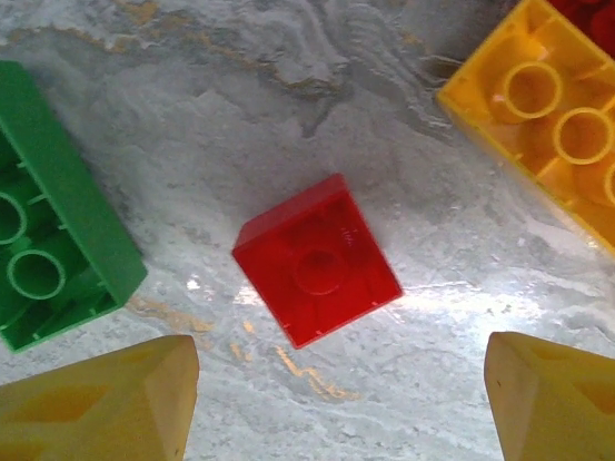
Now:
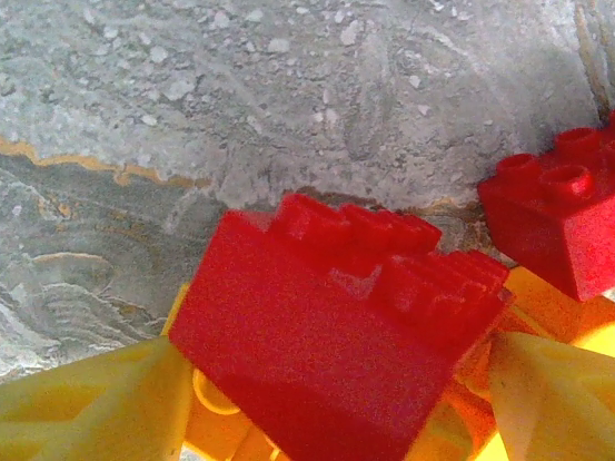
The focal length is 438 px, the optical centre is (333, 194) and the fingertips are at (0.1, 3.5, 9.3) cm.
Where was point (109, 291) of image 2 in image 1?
[399, 19]
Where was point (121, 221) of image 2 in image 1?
out of view
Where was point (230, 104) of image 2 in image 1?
out of view
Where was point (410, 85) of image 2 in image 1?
out of view
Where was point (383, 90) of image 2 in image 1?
out of view
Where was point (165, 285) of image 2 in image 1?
[444, 24]
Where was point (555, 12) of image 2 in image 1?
out of view
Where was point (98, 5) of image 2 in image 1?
out of view
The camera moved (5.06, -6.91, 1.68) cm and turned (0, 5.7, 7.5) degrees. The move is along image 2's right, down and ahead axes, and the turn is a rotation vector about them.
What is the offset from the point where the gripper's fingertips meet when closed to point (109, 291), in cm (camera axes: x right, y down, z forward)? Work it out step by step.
In image 1: (399, 19)
Lens distortion: small
Without the rotation = (399, 19) rotated by (0, -5.7, -7.5) degrees = (332, 16)
Shift in y = 16 - 291 = -275 px
Pixels from centre = 16 - 194 = -178 px
Depth = (focal length * move down - pixels from centre * move ahead) / shift = (438 * (-6.91) - (-178) * 1.68) / (-275) = (-3026.58 - (-299.04)) / (-275) = -2727.54 / (-275) = 9.9 cm
Right of the camera = (x - centre x) * depth / focal length = (109 - 333) * 9.9 / 438 = -5.1 cm
Down from the camera = (y - centre y) * depth / focal length = (291 - 194) * 9.9 / 438 = 2.2 cm
From the fingertips = (right, down, depth) - fingertips = (-5.1, 2.2, 9.9) - (0.1, 3.5, 9.3) = (-5.2, -1.3, 0.6) cm
Between the fingers? no
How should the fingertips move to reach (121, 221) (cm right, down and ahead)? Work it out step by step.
In image 1: out of view, so can't triangulate
Depth by eye: about 9.5 cm
Right of the camera = (x - centre x) * depth / focal length = (121 - 333) * 9.5 / 438 = -4.6 cm
Down from the camera = (y - centre y) * depth / focal length = (221 - 194) * 9.5 / 438 = 0.6 cm
From the fingertips = (right, down, depth) - fingertips = (-4.6, 0.6, 9.5) - (0.1, 3.5, 9.3) = (-4.7, -2.9, 0.2) cm
Between the fingers? no
